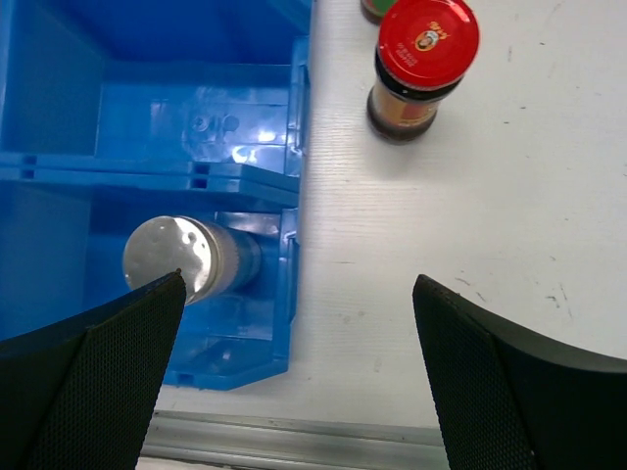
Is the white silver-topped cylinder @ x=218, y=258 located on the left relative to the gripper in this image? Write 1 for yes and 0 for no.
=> 1
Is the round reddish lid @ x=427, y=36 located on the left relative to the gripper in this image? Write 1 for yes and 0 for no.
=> 0
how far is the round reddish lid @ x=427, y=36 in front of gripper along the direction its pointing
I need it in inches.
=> Around 7.1 inches
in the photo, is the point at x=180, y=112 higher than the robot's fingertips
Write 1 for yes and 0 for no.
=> 1
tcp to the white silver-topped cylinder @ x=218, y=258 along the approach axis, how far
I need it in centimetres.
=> Around 6.3 centimetres
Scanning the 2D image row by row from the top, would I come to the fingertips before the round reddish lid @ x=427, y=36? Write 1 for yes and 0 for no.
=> 0
